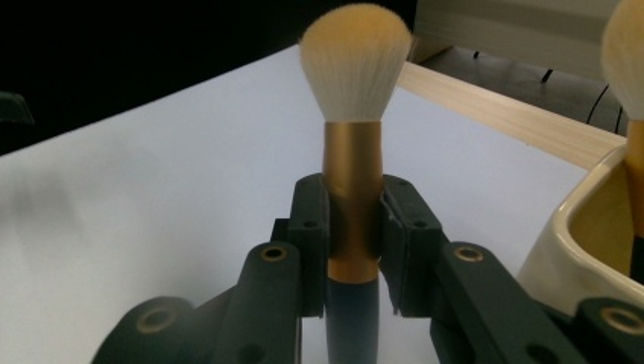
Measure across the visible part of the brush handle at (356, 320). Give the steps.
Real size ≈ 1.4 cm
Edge pixels: (325, 320), (377, 320)
Size in pixels = 377 - 325 = 52 px
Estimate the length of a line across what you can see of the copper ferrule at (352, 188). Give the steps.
Real size ≈ 4.1 cm
Edge pixels: (352, 122), (352, 282)
Size in pixels = 282 - 122 = 160 px
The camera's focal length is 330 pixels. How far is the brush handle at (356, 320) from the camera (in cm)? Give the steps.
Distance = focal length · real size / size in pixels = 330 · 1.4 / 52 = 8.9 cm
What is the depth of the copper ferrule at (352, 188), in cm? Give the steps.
Distance = focal length · real size / size in pixels = 330 · 4.1 / 160 = 8.5 cm
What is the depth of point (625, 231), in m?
0.134
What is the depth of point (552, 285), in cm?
11.6
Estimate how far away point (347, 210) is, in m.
0.082
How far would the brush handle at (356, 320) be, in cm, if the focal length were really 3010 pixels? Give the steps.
Distance = focal length · real size / size in pixels = 3010 · 1.4 / 52 = 81.0 cm
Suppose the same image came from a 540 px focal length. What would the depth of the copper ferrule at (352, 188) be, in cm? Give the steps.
Distance = focal length · real size / size in pixels = 540 · 4.1 / 160 = 13.8 cm
